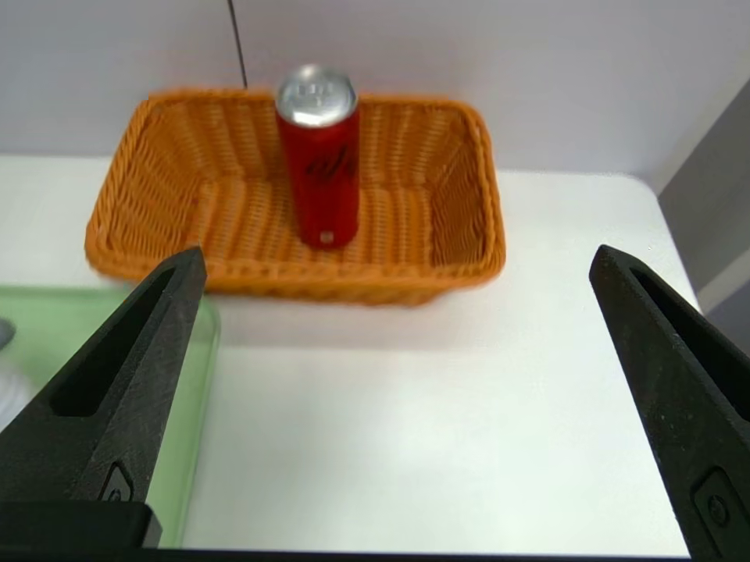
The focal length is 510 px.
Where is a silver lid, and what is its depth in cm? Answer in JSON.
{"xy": [315, 98], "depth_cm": 32.1}
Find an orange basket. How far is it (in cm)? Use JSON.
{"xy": [197, 182], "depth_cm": 48.1}
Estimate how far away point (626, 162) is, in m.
0.509
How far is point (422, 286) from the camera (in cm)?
33.9
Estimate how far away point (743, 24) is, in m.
0.388
